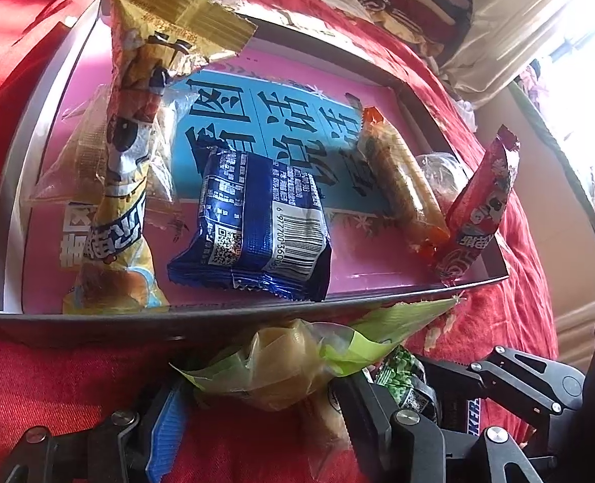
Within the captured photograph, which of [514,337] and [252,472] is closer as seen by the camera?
[252,472]

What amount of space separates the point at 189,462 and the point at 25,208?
11.4cm

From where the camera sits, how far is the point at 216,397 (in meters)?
0.103

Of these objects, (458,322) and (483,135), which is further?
(483,135)

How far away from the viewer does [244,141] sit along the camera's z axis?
0.553 ft

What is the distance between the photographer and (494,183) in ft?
0.540

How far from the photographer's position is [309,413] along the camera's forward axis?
11.2cm

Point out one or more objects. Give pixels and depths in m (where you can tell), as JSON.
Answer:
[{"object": "flat blue foil pack", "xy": [259, 233], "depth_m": 0.112}, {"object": "tray", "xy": [226, 321], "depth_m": 0.092}, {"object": "crinkly green-and-clear bread wrapper", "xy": [300, 359]}, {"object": "orange cracker sleeve", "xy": [404, 182], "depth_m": 0.178}, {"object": "red tube-shaped pack", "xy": [478, 207], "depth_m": 0.175}, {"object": "long yellow foil pack", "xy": [129, 157], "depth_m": 0.060}]

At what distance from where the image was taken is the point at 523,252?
15.05 inches

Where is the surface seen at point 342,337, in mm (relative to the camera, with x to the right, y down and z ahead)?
(14, 29, 92)

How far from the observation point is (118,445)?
5.4 centimetres

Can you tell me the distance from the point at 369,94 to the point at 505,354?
0.256 m

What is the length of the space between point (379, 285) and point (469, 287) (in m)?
0.059

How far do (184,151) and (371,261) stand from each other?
0.115 meters

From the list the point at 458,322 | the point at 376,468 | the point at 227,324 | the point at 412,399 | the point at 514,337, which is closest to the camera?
the point at 376,468

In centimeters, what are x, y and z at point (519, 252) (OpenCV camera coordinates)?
(32.5, 0.6, 37.5)

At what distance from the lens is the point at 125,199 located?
0.065m

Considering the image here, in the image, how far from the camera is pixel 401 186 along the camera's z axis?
178 mm
